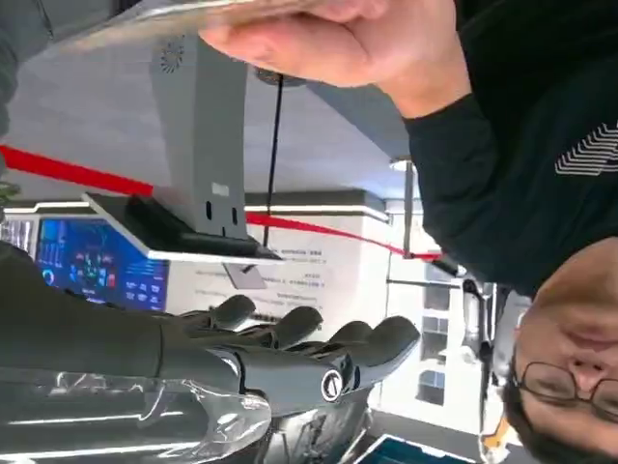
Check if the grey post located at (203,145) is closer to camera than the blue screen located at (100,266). Yes
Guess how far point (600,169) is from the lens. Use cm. 63.5cm
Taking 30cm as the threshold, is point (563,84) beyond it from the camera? Yes
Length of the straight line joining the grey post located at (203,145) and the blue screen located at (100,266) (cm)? 701.3cm
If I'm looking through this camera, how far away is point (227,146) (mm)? 1172mm
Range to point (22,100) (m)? 2.988m
